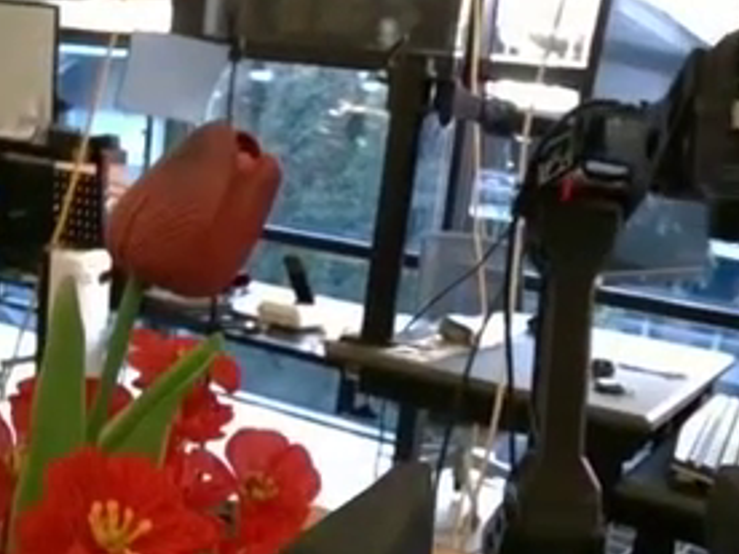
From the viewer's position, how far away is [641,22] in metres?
1.040

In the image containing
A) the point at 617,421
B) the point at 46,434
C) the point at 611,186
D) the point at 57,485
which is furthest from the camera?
the point at 617,421

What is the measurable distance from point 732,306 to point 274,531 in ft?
10.141

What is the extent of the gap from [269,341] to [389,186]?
1126 millimetres

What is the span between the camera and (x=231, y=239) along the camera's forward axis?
0.747ft

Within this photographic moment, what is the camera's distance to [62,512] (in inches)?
6.62

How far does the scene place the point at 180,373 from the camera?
240 mm

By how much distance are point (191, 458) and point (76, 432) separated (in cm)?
3.1

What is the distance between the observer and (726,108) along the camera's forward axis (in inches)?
11.28

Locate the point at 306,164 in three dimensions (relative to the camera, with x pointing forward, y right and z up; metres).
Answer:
(3.951, -0.258, 0.487)

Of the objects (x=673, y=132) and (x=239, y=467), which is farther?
(x=673, y=132)

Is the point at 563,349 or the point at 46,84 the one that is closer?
the point at 563,349

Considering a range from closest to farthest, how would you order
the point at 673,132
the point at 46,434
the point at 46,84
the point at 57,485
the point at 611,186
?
the point at 57,485 < the point at 46,434 < the point at 673,132 < the point at 611,186 < the point at 46,84

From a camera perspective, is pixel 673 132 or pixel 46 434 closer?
pixel 46 434

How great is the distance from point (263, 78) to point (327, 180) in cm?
54.8

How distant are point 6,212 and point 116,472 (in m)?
2.676

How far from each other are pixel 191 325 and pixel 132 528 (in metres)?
2.272

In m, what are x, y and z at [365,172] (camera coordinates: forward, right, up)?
(3.805, -0.002, 0.441)

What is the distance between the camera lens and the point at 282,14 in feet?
12.914

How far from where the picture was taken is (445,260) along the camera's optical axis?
3.399m

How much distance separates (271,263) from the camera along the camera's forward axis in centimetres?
404.9

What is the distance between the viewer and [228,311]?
2463 mm

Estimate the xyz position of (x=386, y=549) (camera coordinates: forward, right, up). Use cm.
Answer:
(7.7, 0.2, -2.4)
